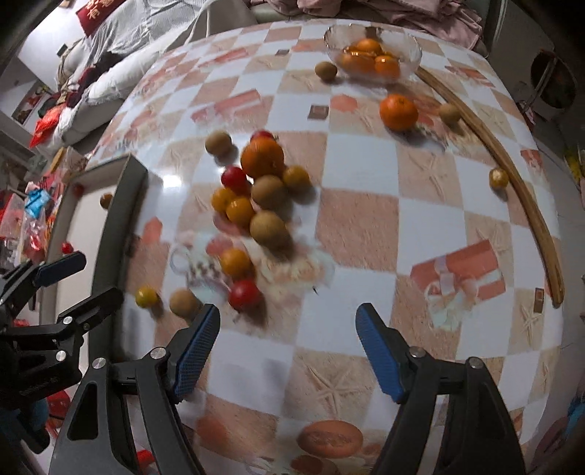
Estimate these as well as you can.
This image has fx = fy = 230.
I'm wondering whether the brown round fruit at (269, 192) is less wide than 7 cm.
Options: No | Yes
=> Yes
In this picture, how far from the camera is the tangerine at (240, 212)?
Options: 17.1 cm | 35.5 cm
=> 17.1 cm
